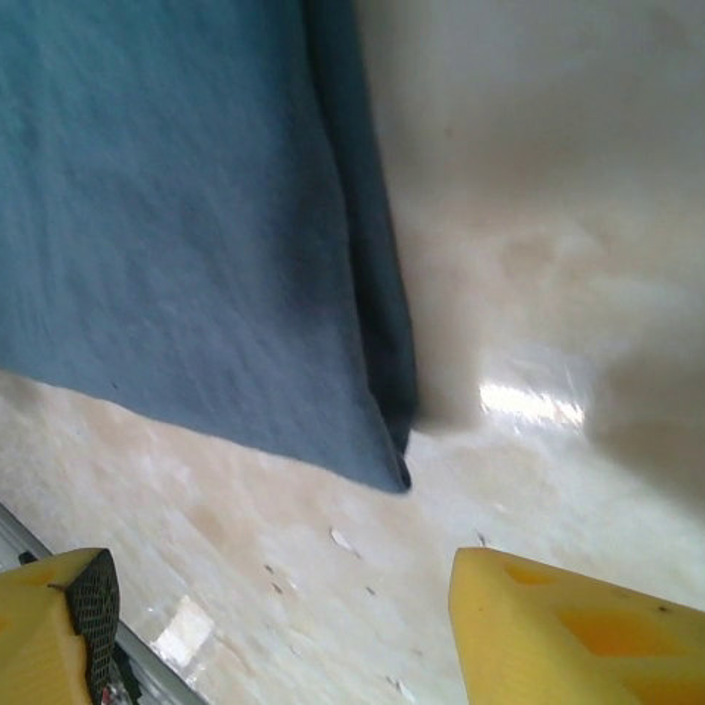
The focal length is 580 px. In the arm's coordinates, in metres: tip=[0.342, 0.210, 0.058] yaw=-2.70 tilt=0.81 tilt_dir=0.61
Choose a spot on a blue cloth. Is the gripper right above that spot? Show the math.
Blue cloth: at (143, 184)
Spot straight below the gripper: (441, 443)
Offset right in the picture ≈ -0.081 m
Offset up in the picture ≈ 0.040 m
Picture right, in the arm's axes = (cos(yaw), sin(yaw)) = (cos(-2.70), sin(-2.70)) = (-0.904, -0.427)
Picture up, in the arm's axes = (-sin(yaw), cos(yaw)) = (0.427, -0.904)
Move = offset right · picture right + offset up · picture up = -0.081 · (-0.904, -0.427) + 0.040 · (0.427, -0.904) = (0.090, -0.002) m
New position = tip + move = (0.342, 0.210) + (0.090, -0.002) = (0.432, 0.208) m
Length of the move = √(0.090² + (-0.002)²) = 0.090 m
Lined up (within 0.02 m)? 0.090 ≥ 0.02, so no
